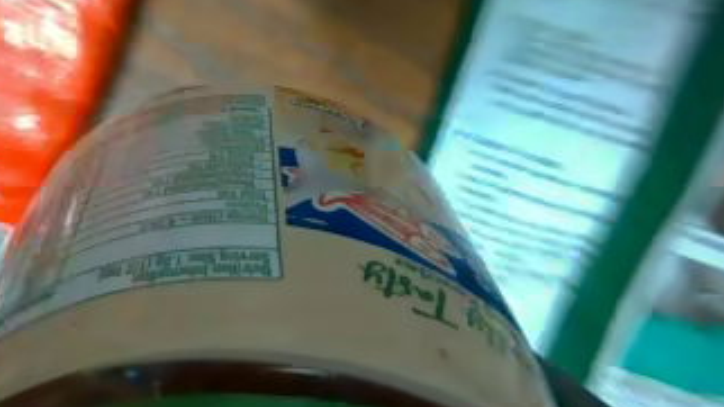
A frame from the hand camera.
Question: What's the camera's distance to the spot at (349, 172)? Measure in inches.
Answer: 3.3

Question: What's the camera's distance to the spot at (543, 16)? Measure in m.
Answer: 0.205

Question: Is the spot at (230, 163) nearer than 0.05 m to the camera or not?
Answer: No

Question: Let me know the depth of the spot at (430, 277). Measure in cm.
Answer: 7.5

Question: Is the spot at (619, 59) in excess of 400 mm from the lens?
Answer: No

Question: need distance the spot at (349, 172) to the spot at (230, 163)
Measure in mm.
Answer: 14

